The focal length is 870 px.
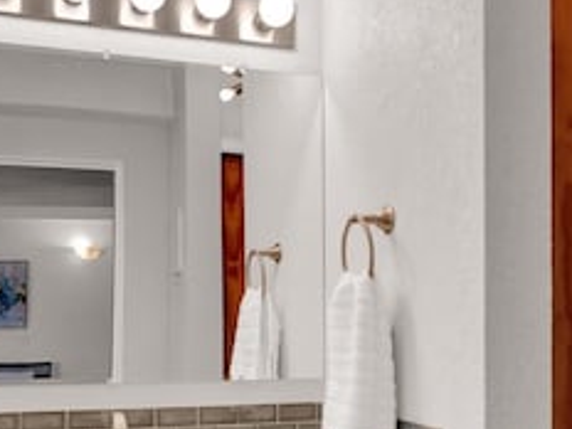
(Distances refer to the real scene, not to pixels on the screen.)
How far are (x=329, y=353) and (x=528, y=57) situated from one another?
753 mm

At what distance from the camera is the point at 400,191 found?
195 cm

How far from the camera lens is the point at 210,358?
226 centimetres

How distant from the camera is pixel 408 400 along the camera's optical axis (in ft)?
6.10

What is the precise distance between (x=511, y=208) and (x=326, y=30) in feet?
3.23

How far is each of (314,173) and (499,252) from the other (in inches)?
33.7

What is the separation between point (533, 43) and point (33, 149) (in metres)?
1.22

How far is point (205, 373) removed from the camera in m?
2.24

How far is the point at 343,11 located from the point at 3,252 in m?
1.06

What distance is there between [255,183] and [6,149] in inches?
25.7

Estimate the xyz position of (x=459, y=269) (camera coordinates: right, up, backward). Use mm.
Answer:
(337, -111, -1679)

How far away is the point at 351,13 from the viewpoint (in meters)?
2.26

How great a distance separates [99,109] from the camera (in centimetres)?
224

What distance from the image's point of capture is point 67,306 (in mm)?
2170

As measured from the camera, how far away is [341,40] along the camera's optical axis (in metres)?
2.32

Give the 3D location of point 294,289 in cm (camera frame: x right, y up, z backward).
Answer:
(2, -21, -234)

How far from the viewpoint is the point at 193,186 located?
7.68ft

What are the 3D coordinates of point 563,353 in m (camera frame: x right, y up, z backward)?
(0.56, -0.28, -1.73)
